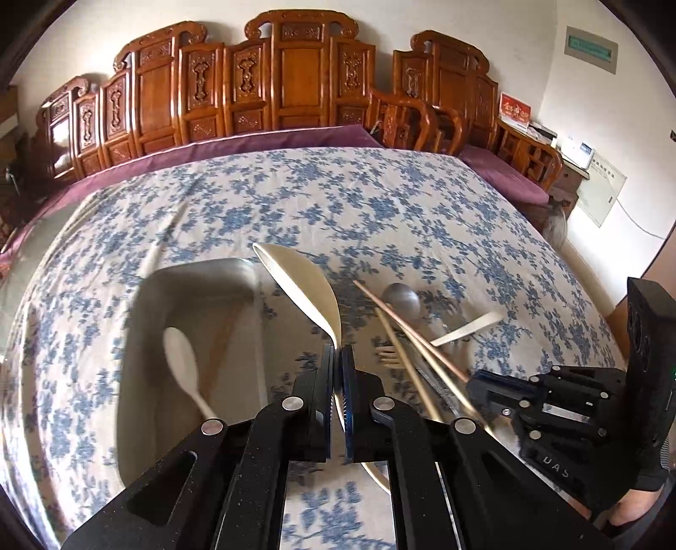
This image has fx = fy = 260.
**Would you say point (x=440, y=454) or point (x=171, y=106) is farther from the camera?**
point (x=171, y=106)

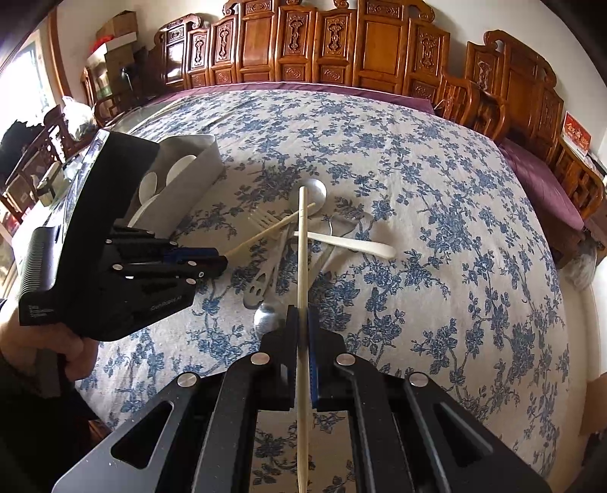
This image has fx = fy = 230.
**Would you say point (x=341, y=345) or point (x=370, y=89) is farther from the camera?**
point (x=370, y=89)

